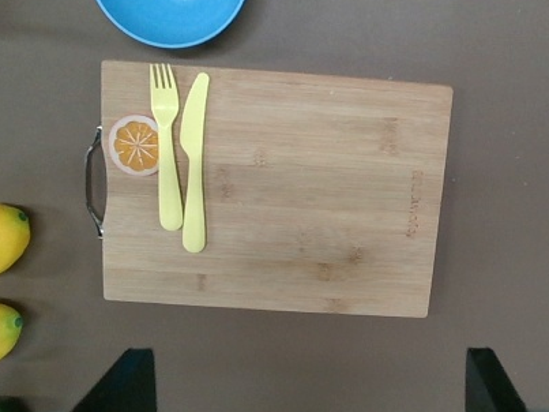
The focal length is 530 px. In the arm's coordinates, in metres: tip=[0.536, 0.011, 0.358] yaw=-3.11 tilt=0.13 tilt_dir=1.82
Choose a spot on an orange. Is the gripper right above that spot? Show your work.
Orange: at (132, 139)
Spot straight below the gripper: (323, 147)
Error right in the image ≈ -0.179 m
Error up in the image ≈ 0.013 m
Image right, in the arm's axes = (cos(yaw), sin(yaw)) = (cos(-3.11), sin(-3.11)) = (-1.000, -0.032)
Image up, in the arm's axes = (-sin(yaw), cos(yaw)) = (0.032, -1.000)
Move = error right · image right + error up · image up = -0.179 · (-1.000, -0.032) + 0.013 · (0.032, -1.000) = (0.179, -0.007) m
Goal = tip + move = (0.536, 0.011) + (0.179, -0.007) = (0.715, 0.004) m
Length of the move = √(0.179² + (-0.007)²) = 0.179 m
Lined up (within 0.02 m)? 0.179 ≥ 0.02, so no
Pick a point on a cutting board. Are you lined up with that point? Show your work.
Cutting board: at (323, 167)
Spot straight below the gripper: (323, 147)
Error right in the image ≈ -0.001 m
Error up in the image ≈ -0.019 m
Image right, in the arm's axes = (cos(yaw), sin(yaw)) = (cos(-3.11), sin(-3.11)) = (-1.000, -0.032)
Image up, in the arm's axes = (-sin(yaw), cos(yaw)) = (0.032, -1.000)
Move = error right · image right + error up · image up = -0.001 · (-1.000, -0.032) + (-0.019) · (0.032, -1.000) = (0.000, 0.019) m
Goal = tip + move = (0.536, 0.011) + (0.000, 0.019) = (0.536, 0.030) m
Length of the move = √(0.000² + 0.019²) = 0.019 m
Lined up (within 0.02 m)? 0.019 < 0.02, so yes
